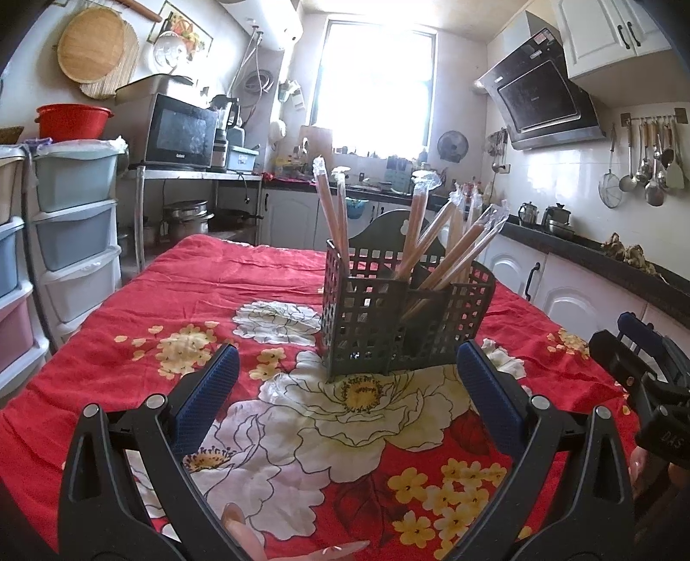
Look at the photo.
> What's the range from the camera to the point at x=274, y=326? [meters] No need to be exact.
0.31 meters.
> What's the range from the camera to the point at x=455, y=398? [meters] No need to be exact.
0.22 meters.
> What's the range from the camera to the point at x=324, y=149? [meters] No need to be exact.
2.18 meters.
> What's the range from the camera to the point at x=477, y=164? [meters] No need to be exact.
2.11 meters.
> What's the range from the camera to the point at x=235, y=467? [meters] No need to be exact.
0.13 meters.
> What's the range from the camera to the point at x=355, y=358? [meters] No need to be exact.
0.25 meters.
